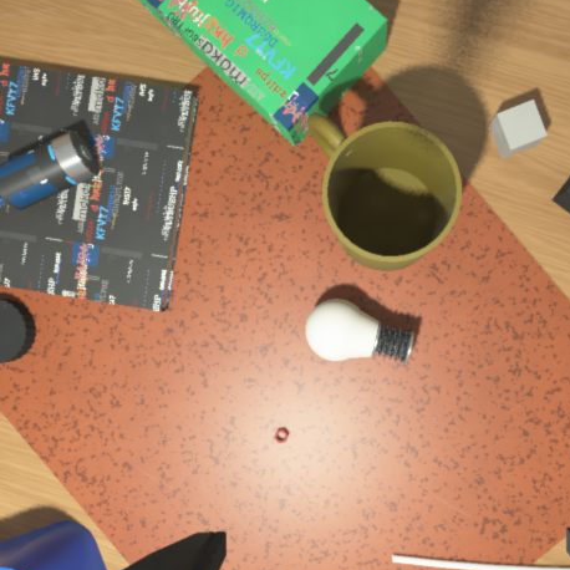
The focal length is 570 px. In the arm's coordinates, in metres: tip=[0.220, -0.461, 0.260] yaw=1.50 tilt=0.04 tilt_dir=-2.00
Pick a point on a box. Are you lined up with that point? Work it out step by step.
Box: at (269, 32)
Spot straight below the gripper: (378, 369)
Offset right in the image: about -0.072 m
Offset up in the image: about 0.232 m
Image right, in the arm's axes = (cos(yaw), sin(yaw)) = (cos(1.50), sin(1.50)) = (0.071, 0.997)
Image up, in the arm's axes = (-sin(yaw), cos(yaw)) = (-0.997, 0.071)
Move = offset right * image right + offset up * image up = -0.072 * (0.071, 0.997) + 0.232 * (-0.997, 0.071) = (-0.236, -0.055) m
New position = tip + move = (0.220, -0.461) + (-0.236, -0.055) = (-0.016, -0.516) m
Distance to move = sqrt((-0.236)^2 + (-0.055)^2) = 0.242 m
Lined up (within 0.02 m)? 0.242 >= 0.02, so no
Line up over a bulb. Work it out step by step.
Bulb: at (354, 334)
Spot straight below the gripper: (378, 369)
Offset right in the image: about -0.016 m
Offset up in the image: about 0.029 m
Image right, in the arm's axes = (cos(yaw), sin(yaw)) = (cos(1.50), sin(1.50)) = (0.071, 0.997)
Image up, in the arm's axes = (-sin(yaw), cos(yaw)) = (-0.997, 0.071)
Move = offset right * image right + offset up * image up = -0.016 * (0.071, 0.997) + 0.029 * (-0.997, 0.071) = (-0.030, -0.014) m
New position = tip + move = (0.220, -0.461) + (-0.030, -0.014) = (0.190, -0.475) m
Distance to move = sqrt((-0.030)^2 + (-0.014)^2) = 0.033 m
Lined up already (within 0.02 m)? 0.033 >= 0.02, so no
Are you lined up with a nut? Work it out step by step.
Nut: at (281, 431)
Spot straight below the gripper: (378, 369)
Offset right in the image: about -0.072 m
Offset up in the image: about -0.046 m
Image right, in the arm's axes = (cos(yaw), sin(yaw)) = (cos(1.50), sin(1.50)) = (0.071, 0.997)
Image up, in the arm's axes = (-sin(yaw), cos(yaw)) = (-0.997, 0.071)
Move = offset right * image right + offset up * image up = -0.072 * (0.071, 0.997) + (-0.046) * (-0.997, 0.071) = (0.041, -0.075) m
New position = tip + move = (0.220, -0.461) + (0.041, -0.075) = (0.261, -0.536) m
Distance to move = sqrt(0.041^2 + (-0.075)^2) = 0.085 m
Lined up (within 0.02 m)? 0.085 >= 0.02, so no
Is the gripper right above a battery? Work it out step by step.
Battery: at (47, 171)
Spot straight below the gripper: (378, 369)
Offset right in the image: about -0.225 m
Offset up in the image: about 0.142 m
Image right, in the arm's axes = (cos(yaw), sin(yaw)) = (cos(1.50), sin(1.50)) = (0.071, 0.997)
Image up, in the arm's axes = (-sin(yaw), cos(yaw)) = (-0.997, 0.071)
Move = offset right * image right + offset up * image up = -0.225 * (0.071, 0.997) + 0.142 * (-0.997, 0.071) = (-0.158, -0.214) m
New position = tip + move = (0.220, -0.461) + (-0.158, -0.214) = (0.062, -0.675) m
Distance to move = sqrt((-0.158)^2 + (-0.214)^2) = 0.266 m
Lined up (within 0.02 m)? 0.266 >= 0.02, so no
